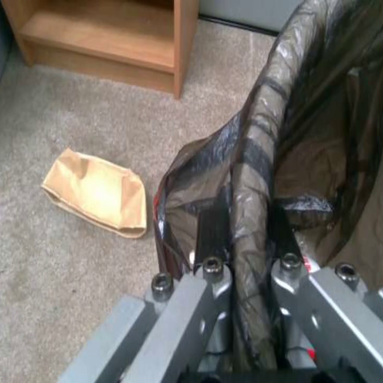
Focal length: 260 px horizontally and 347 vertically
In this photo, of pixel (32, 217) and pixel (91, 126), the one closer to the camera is pixel (32, 217).
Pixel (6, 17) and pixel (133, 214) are 495 mm apart.
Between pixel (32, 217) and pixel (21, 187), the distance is 60 mm.
